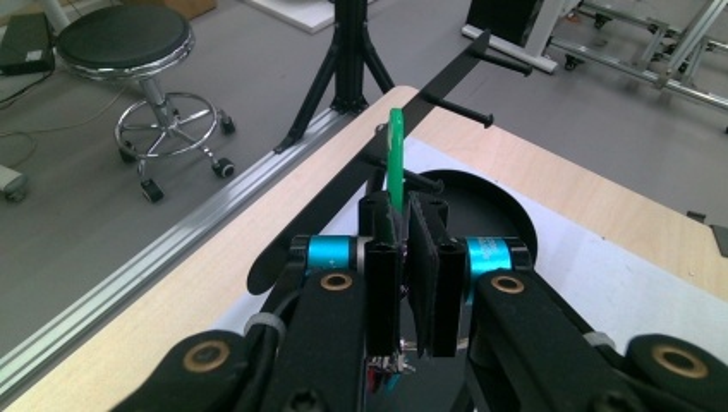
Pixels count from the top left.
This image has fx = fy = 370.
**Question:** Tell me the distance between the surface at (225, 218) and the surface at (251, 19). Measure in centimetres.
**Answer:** That's roughly 125.0 cm.

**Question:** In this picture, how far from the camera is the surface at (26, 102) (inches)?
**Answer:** Estimated at 56.3 in.

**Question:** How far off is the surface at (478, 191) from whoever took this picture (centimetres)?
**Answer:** Around 41.5 cm.

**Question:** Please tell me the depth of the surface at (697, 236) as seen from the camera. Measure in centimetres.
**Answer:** Depth: 43.3 cm.

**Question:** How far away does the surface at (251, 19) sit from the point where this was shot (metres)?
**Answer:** Depth: 1.897 m.

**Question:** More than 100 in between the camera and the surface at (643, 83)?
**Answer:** No

